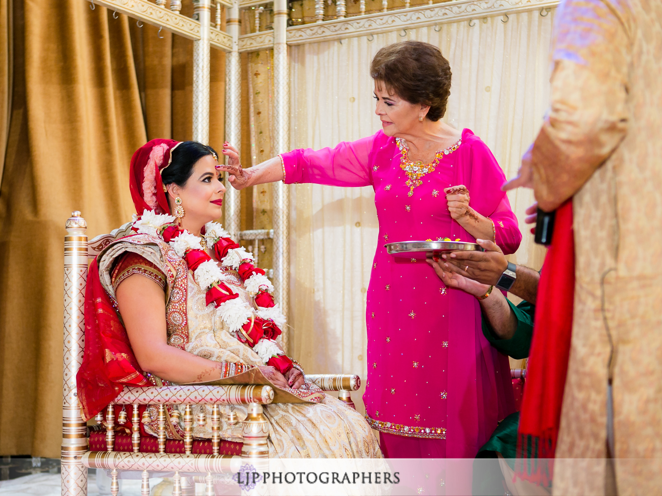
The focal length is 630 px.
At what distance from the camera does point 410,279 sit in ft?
8.16

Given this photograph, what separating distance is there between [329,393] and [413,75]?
1611 mm

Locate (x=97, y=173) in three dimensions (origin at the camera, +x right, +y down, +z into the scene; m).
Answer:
(-1.38, -0.44, 3.69)

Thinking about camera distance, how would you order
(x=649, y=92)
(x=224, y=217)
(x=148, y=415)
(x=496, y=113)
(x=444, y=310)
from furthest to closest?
1. (x=224, y=217)
2. (x=496, y=113)
3. (x=444, y=310)
4. (x=148, y=415)
5. (x=649, y=92)

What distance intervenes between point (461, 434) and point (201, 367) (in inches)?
38.8

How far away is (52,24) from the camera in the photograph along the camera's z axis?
3.49 meters

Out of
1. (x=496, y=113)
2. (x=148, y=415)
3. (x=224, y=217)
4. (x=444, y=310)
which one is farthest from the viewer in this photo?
(x=224, y=217)

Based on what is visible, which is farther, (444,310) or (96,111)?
(96,111)

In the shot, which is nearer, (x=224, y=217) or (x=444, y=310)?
(x=444, y=310)

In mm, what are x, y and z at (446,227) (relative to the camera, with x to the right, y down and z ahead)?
(451, -81, 2458)

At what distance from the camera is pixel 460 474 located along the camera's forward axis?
2316mm

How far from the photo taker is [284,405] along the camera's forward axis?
2.12 meters

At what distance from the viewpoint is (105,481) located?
9.96ft

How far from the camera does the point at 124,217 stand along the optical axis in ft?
12.3

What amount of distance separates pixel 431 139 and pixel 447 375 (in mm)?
939

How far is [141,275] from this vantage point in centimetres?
209

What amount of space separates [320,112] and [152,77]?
1.12m

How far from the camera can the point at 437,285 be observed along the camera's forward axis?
2.44m

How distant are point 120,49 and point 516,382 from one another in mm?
2956

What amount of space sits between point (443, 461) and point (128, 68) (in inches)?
114

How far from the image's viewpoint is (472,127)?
11.0 ft

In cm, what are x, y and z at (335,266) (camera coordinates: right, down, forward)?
(2, 11, 370)

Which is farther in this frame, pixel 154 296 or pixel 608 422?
pixel 154 296
